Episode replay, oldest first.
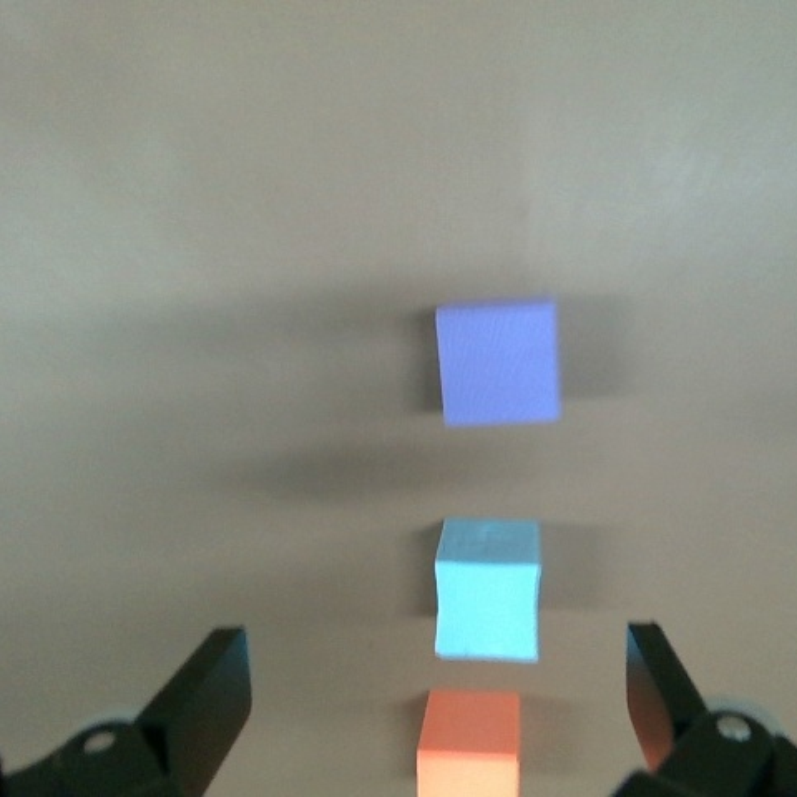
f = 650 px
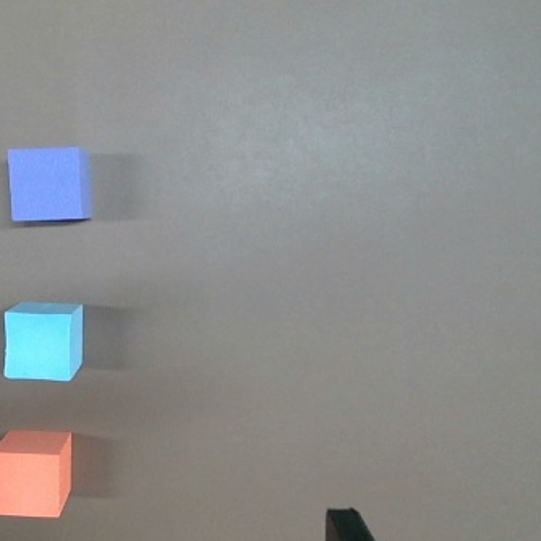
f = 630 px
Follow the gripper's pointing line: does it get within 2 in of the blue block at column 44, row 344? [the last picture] nope
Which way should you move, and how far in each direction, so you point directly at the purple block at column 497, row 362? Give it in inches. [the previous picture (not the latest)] right 0.8 in and up 2.3 in
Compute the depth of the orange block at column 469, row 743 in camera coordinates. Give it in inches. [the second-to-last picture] approx. 15.8 in
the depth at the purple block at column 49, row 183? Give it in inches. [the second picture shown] approx. 20.6 in
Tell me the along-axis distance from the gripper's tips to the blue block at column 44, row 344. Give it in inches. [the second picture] approx. 14.6 in
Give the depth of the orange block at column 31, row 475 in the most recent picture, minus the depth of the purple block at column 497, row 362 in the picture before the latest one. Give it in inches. 9.0 in
